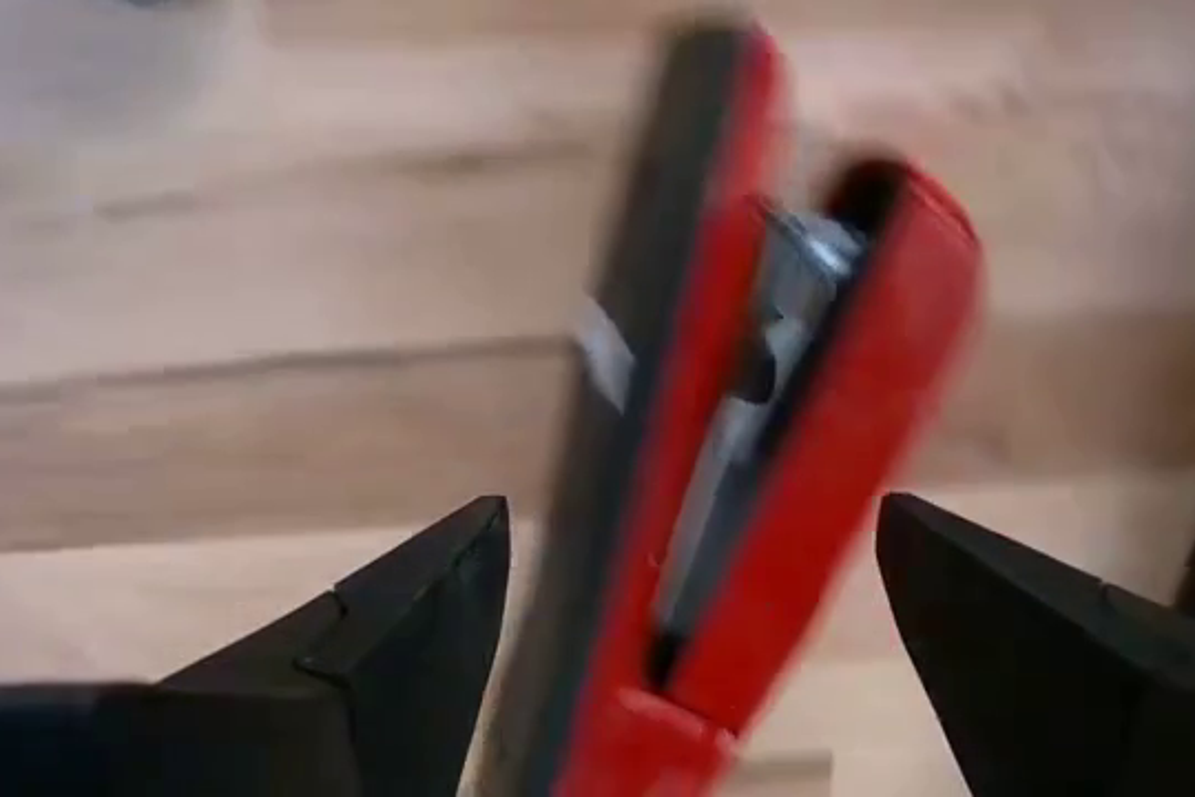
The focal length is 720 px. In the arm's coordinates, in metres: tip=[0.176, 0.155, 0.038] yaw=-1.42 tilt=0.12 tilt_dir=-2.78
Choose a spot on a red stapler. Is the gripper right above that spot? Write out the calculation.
Red stapler: pixel (749, 401)
Where the gripper would land: (699, 483)
Offset right in the image: about 0.008 m
Offset up in the image: about 0.013 m
Image right, in the arm's axes = (cos(yaw), sin(yaw)) = (cos(-1.42), sin(-1.42)) = (0.150, -0.989)
Image up, in the arm's axes = (-sin(yaw), cos(yaw)) = (0.989, 0.150)
Move = offset right * image right + offset up * image up = 0.008 * (0.150, -0.989) + 0.013 * (0.989, 0.150) = (0.014, -0.006) m
Target = tip + move = (0.176, 0.155) + (0.014, -0.006) = (0.190, 0.149) m
Distance to move = sqrt(0.014^2 + (-0.006)^2) = 0.015 m
Lined up (within 0.02 m)? 0.015 < 0.02, so yes
